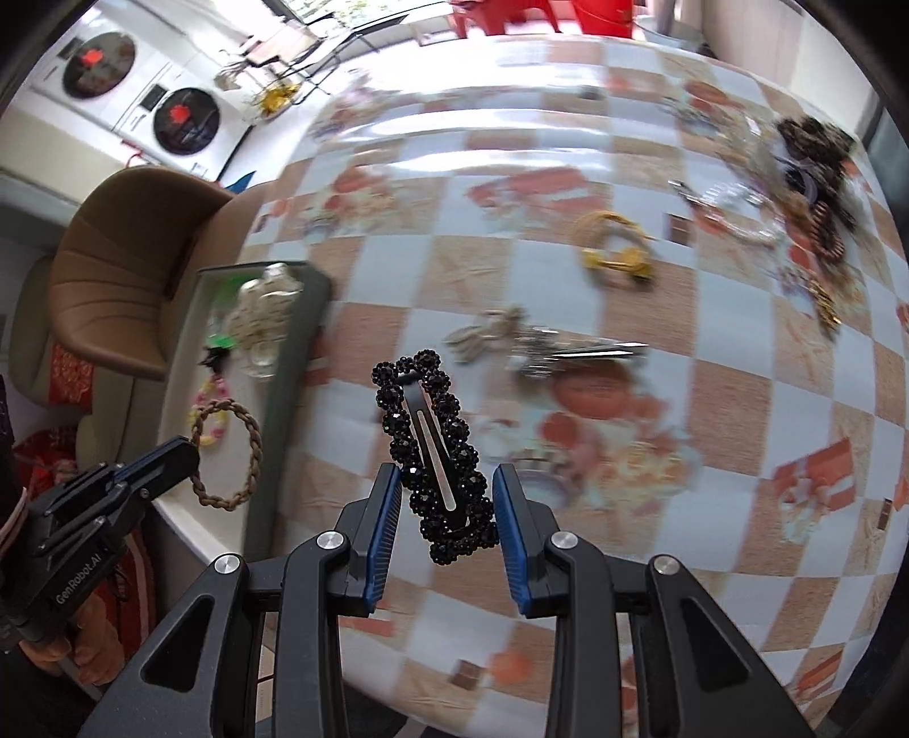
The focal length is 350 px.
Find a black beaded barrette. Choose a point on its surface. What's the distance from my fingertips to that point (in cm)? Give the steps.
Where the fingertips would meet: at (448, 484), depth ≈ 12.9 cm
Black beaded barrette: at (459, 524), depth ≈ 11.9 cm
Forward = object depth - fingertip depth = 11.9 - 12.9 = -1.0 cm
Right of the fingertips ≈ 0.4 cm
Down from the fingertips ≈ 1.3 cm
Straight-line distance = √(forward² + right² + down²) = √((-1.0)² + 0.4² + 1.3²) = 1.7 cm
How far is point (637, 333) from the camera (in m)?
0.19
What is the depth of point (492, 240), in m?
0.24
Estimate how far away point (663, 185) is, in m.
0.20
